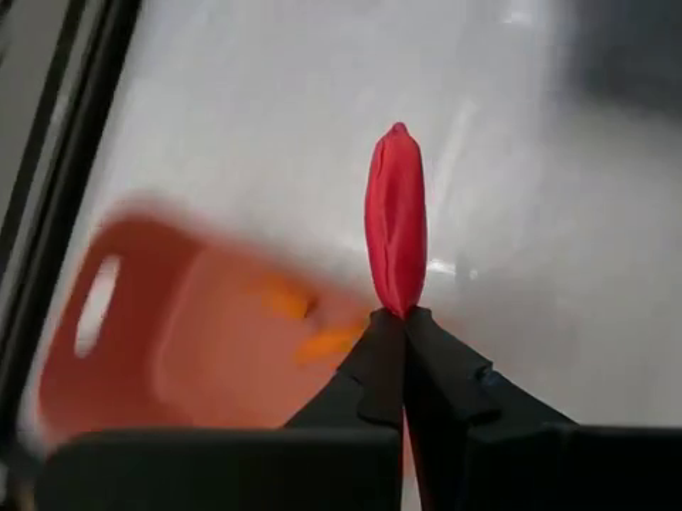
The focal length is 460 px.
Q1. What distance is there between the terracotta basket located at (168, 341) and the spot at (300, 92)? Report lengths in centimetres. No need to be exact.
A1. 19

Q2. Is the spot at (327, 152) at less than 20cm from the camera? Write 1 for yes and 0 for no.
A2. 0

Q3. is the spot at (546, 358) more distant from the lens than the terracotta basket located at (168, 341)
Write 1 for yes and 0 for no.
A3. 0

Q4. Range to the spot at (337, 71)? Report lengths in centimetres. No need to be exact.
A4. 31

